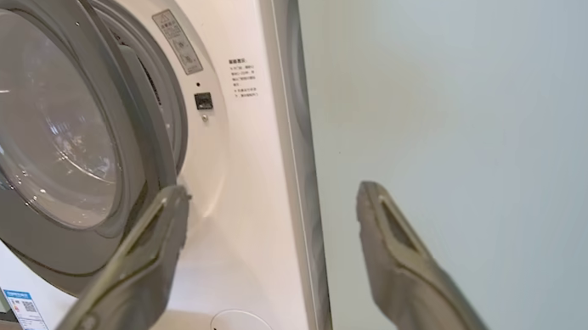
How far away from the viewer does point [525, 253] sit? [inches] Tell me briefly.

The camera is separated from point [525, 253] by 21.2 in.

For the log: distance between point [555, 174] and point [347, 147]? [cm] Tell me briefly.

A straight line from point [555, 174] to point [347, 147] would be 23.6 cm long.

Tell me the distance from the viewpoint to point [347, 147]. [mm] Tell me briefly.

The z-distance from the camera to point [347, 147] is 509 mm.

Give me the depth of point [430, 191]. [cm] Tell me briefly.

In this image, the depth of point [430, 191] is roughly 52.0 cm.

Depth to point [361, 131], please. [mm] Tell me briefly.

Point [361, 131] lies at roughly 498 mm from the camera.

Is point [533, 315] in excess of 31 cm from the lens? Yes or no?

yes

